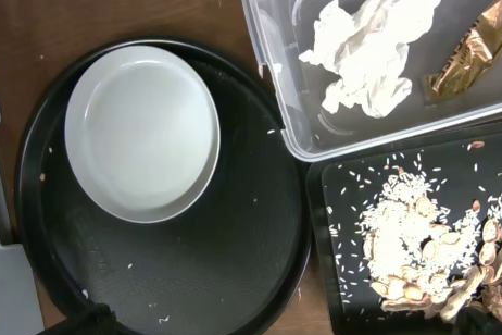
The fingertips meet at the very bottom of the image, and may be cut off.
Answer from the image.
| the round black tray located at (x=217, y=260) forward separation from fingertips along the gripper's axis (m) | 0.257 |
| lateral move to align with the round black tray (m) | left 0.073 |
